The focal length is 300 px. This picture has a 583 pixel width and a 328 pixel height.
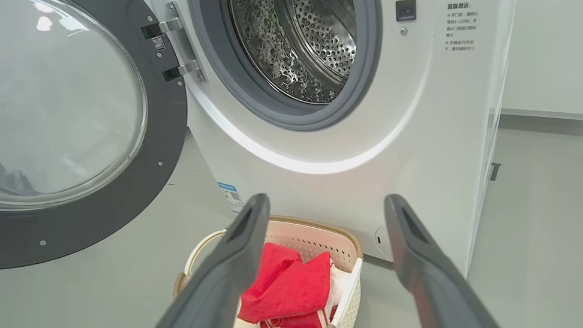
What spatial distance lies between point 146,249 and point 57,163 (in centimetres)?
47.7

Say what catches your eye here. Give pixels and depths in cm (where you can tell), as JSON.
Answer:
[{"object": "clothes", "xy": [291, 289], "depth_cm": 43.0}, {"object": "bare steel drum", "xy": [304, 32]}]

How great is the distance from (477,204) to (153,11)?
586 millimetres

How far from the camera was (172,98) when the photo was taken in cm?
54.6

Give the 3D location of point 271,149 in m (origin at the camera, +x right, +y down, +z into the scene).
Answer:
(-0.038, -0.027, 0.563)

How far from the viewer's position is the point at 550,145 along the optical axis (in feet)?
2.51

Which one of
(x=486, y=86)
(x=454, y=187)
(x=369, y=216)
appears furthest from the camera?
(x=369, y=216)

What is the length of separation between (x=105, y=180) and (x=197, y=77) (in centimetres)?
23.8

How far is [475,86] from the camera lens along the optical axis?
0.31 metres

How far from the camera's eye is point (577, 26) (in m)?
0.65

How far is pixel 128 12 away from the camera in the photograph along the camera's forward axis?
483 millimetres

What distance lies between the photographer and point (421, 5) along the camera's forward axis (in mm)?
319

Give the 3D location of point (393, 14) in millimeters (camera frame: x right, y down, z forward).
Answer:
(114, -167, 342)

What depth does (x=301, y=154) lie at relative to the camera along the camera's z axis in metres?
0.53

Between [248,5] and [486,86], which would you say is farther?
[248,5]

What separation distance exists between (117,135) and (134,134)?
0.085ft

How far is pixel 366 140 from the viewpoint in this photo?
43.9 centimetres

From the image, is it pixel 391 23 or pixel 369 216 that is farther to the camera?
pixel 369 216
